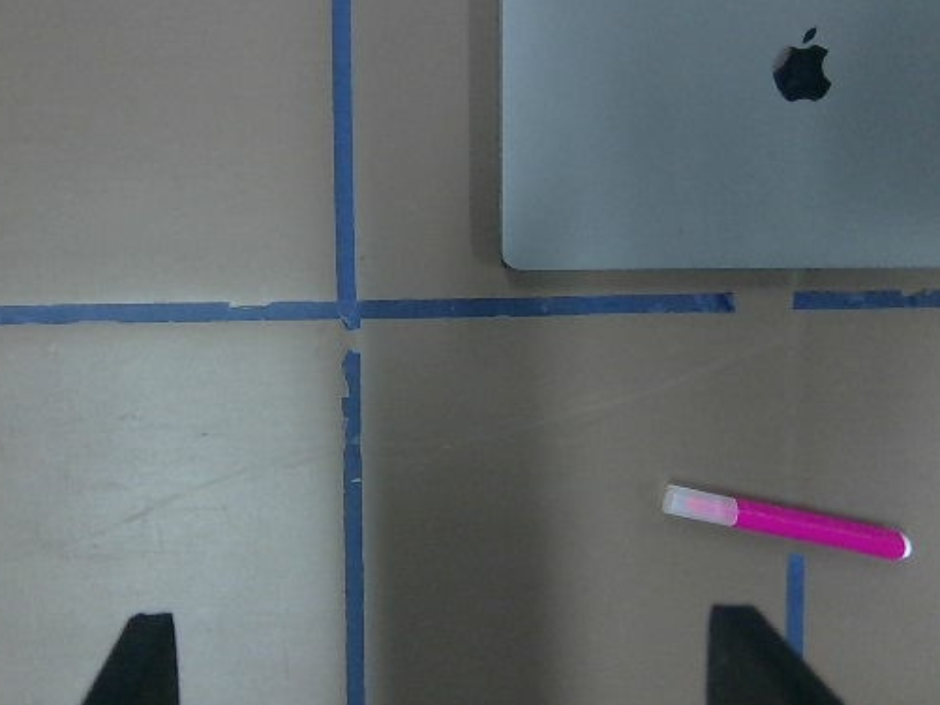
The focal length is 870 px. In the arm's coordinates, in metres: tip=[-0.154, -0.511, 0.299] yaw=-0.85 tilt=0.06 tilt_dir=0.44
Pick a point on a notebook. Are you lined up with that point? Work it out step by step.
Notebook: at (740, 51)
Where the gripper would land: (383, 396)
Offset right in the image ≈ 0.187 m
Offset up in the image ≈ 0.180 m
Image right, in the arm's axes = (cos(yaw), sin(yaw)) = (cos(-0.85), sin(-0.85)) = (0.660, -0.751)
Image up, in the arm's axes = (-sin(yaw), cos(yaw)) = (0.751, 0.660)
Move = offset right · image right + offset up · image up = 0.187 · (0.660, -0.751) + 0.180 · (0.751, 0.660) = (0.259, -0.022) m
New position = tip + move = (-0.154, -0.511) + (0.259, -0.022) = (0.105, -0.533) m
Distance to move = √(0.259² + (-0.022)²) = 0.260 m
Lined up (within 0.02 m)? 0.260 ≥ 0.02, so no
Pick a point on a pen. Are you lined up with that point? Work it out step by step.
Pen: at (787, 524)
Where the gripper would land: (383, 396)
Offset right in the image ≈ 0.214 m
Offset up in the image ≈ -0.070 m
Image right, in the arm's axes = (cos(yaw), sin(yaw)) = (cos(-0.85), sin(-0.85)) = (0.660, -0.751)
Image up, in the arm's axes = (-sin(yaw), cos(yaw)) = (0.751, 0.660)
Move = offset right · image right + offset up · image up = 0.214 · (0.660, -0.751) + (-0.070) · (0.751, 0.660) = (0.089, -0.207) m
New position = tip + move = (-0.154, -0.511) + (0.089, -0.207) = (-0.065, -0.718) m
Distance to move = √(0.089² + (-0.207)²) = 0.225 m
Lined up (within 0.02 m)? 0.225 ≥ 0.02, so no
